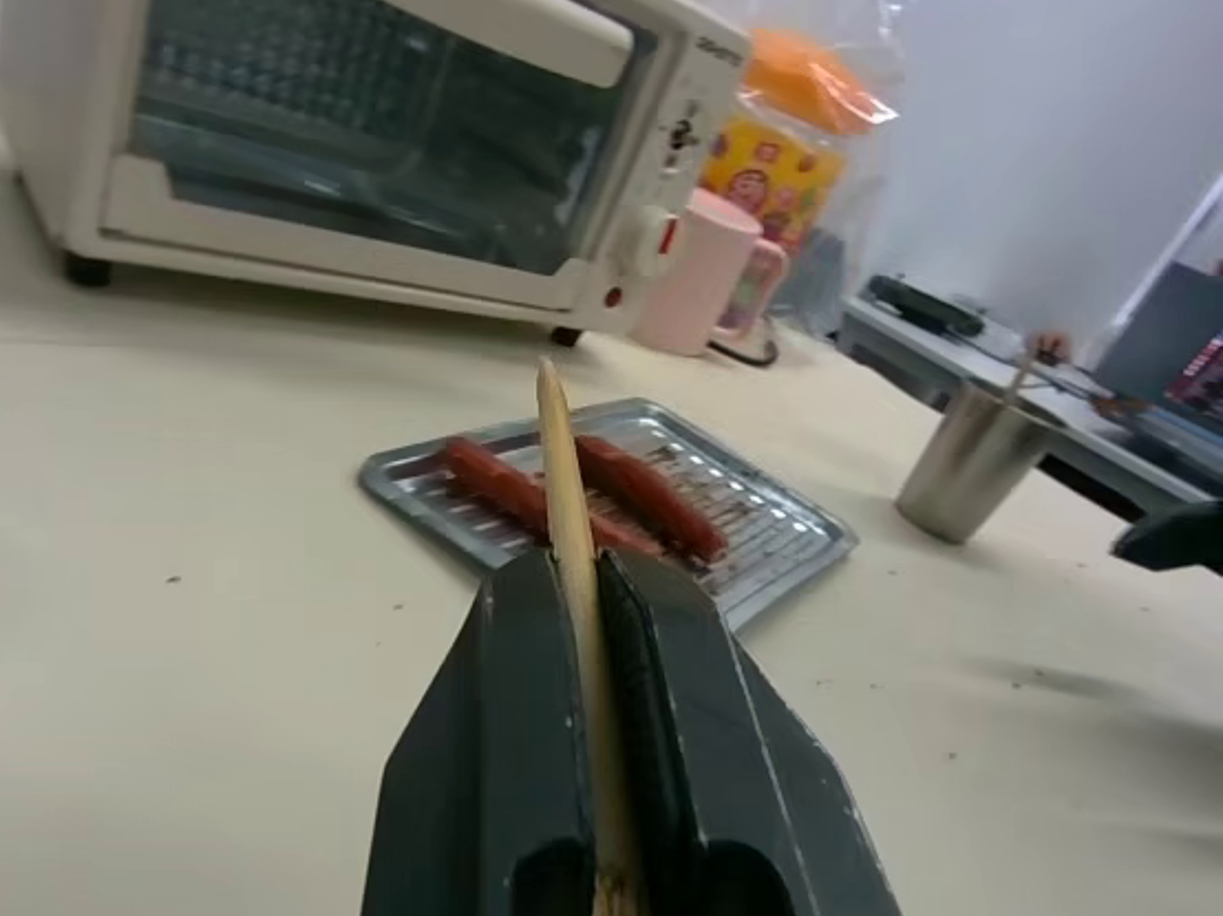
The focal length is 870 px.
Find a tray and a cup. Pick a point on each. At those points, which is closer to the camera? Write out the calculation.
Tray: at (784, 539), depth ~ 40.4 cm
Cup: at (985, 446), depth ~ 47.1 cm
Comparison: 40.4 < 47.1
Closer to the camera: tray
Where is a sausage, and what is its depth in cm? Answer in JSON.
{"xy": [612, 469], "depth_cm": 37.8}
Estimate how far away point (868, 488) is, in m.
0.528
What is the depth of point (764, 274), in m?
0.623
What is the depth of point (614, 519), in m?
0.358
